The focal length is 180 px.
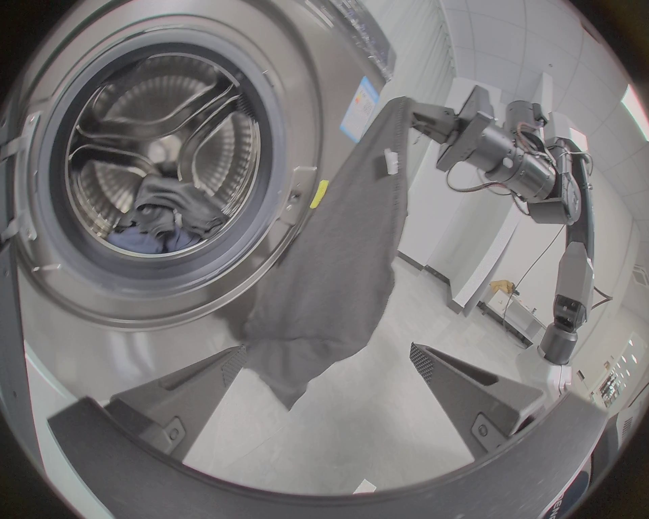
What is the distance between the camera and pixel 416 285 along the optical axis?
1.626 metres

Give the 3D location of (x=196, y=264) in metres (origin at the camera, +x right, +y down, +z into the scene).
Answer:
(-0.200, 0.009, 0.239)

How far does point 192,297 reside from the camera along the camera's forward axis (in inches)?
9.40

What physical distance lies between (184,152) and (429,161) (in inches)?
97.91

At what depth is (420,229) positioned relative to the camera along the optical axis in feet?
6.825

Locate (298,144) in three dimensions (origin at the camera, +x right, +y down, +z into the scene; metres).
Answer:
(-0.038, -0.174, 0.238)

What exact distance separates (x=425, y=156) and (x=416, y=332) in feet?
7.005

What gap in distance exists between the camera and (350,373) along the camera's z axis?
1.766ft

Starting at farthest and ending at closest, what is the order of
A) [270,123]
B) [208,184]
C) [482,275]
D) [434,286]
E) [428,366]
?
[434,286], [482,275], [208,184], [270,123], [428,366]

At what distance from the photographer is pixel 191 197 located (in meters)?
0.250

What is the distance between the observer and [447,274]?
2.118 meters

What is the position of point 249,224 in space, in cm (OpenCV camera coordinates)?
(-11.8, -5.3, 26.3)

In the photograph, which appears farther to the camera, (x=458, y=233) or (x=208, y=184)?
(x=458, y=233)

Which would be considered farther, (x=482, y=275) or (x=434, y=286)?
(x=434, y=286)

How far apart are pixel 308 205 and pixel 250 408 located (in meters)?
0.493

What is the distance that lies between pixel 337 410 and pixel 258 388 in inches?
9.19

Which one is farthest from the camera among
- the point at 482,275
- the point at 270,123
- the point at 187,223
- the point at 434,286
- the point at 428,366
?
the point at 434,286

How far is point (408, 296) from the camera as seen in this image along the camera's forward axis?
1336mm

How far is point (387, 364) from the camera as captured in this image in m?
0.632

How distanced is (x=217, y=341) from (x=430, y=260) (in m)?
2.546

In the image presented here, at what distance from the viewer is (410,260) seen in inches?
87.44

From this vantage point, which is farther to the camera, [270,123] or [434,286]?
[434,286]

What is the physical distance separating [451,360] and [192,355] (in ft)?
1.417
